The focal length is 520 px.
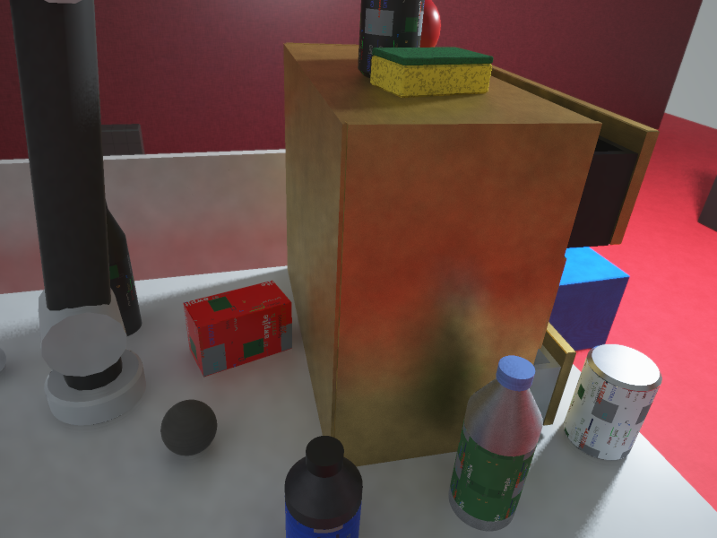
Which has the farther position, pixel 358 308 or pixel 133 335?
pixel 133 335

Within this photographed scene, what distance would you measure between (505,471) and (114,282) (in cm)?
52.0

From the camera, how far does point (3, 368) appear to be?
64.0 centimetres

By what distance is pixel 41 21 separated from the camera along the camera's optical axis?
41.1 cm

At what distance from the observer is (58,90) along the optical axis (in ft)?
1.430

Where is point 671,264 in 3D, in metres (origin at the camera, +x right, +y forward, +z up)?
(1.483, 2.470, 0.019)

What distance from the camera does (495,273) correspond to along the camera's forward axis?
1.519ft

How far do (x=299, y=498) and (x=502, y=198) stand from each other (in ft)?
0.943

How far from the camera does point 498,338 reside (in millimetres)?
504

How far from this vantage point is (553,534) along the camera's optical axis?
49.7cm

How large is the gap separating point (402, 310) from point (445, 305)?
0.132 feet

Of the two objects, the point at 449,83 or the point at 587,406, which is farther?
the point at 587,406

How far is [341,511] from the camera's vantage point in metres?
0.405

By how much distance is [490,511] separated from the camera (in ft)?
1.580

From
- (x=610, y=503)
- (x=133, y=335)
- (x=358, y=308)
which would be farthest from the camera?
(x=133, y=335)

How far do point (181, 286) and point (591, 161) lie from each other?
0.637 meters

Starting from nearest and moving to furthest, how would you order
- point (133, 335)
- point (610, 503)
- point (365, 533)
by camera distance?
point (365, 533), point (610, 503), point (133, 335)

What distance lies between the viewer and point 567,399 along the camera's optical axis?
65.8 centimetres

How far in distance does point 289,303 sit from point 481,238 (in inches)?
12.33

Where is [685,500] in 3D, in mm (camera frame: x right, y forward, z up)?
(337, 538, -239)

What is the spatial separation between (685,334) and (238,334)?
1.926m

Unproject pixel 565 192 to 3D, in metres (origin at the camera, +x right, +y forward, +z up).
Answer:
(0.173, 0.436, 0.064)
